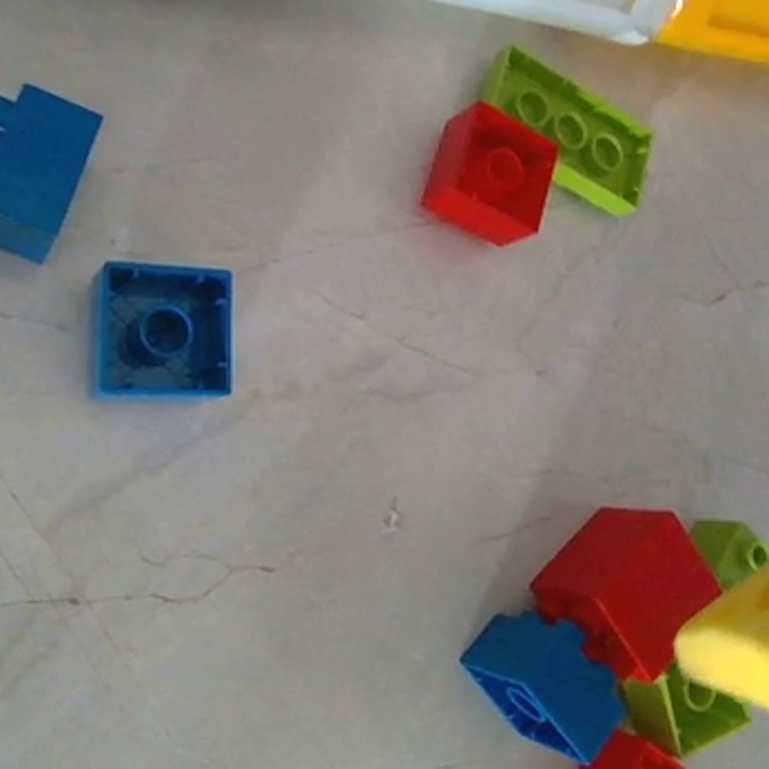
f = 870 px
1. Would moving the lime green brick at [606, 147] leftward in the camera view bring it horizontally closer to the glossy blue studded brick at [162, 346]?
yes
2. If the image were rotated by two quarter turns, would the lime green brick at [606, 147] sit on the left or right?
left
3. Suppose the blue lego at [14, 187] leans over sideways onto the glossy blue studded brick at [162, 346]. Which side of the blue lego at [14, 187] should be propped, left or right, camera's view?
right
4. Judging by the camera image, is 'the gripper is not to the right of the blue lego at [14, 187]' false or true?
false
